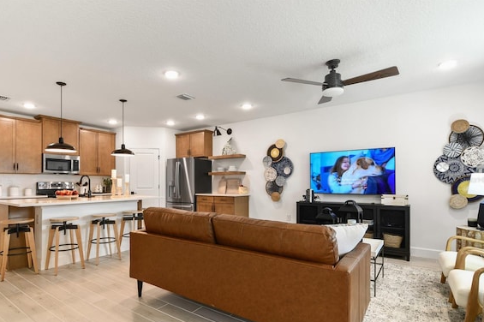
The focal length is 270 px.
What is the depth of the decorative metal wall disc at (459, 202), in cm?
393.2
